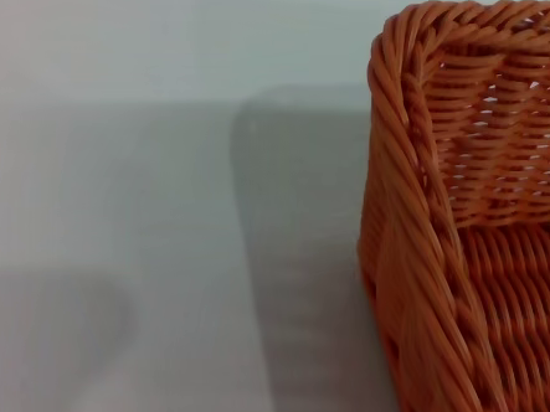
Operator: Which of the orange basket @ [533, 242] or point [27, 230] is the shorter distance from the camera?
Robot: Point [27, 230] is closer.
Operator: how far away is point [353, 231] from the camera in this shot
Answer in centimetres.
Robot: It's roughly 28.8 centimetres from the lens.
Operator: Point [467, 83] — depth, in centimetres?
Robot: Depth: 23.5 centimetres.
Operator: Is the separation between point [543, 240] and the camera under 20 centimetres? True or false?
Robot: False.
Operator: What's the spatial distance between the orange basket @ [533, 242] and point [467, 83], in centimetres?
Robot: That's roughly 9.1 centimetres.
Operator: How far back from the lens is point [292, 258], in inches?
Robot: The camera is 10.7 inches from point [292, 258].
